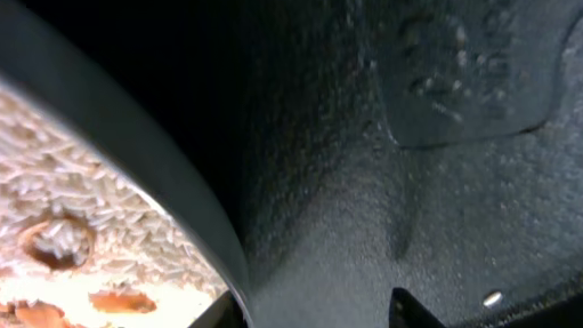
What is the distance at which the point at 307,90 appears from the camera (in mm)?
61

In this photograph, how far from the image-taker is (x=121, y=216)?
9.1cm

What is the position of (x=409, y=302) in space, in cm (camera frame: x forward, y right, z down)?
(7.9, 2.6, 3.1)

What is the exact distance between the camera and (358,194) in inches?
3.00

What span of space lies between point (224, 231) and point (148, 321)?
0.074 meters

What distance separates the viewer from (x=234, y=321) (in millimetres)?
84

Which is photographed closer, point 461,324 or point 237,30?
point 237,30

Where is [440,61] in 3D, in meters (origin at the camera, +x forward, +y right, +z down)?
(0.053, 0.022, -0.015)

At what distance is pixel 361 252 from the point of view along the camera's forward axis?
9.1cm

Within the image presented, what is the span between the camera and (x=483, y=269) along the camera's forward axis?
0.292 feet

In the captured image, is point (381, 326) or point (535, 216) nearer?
point (535, 216)

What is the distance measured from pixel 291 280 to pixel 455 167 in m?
0.060

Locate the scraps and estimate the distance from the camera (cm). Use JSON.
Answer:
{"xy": [56, 256], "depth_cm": 10.4}

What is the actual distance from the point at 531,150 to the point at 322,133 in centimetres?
3.7

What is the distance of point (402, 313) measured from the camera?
0.256ft

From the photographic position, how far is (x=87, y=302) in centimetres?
12.3

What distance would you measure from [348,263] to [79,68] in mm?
72
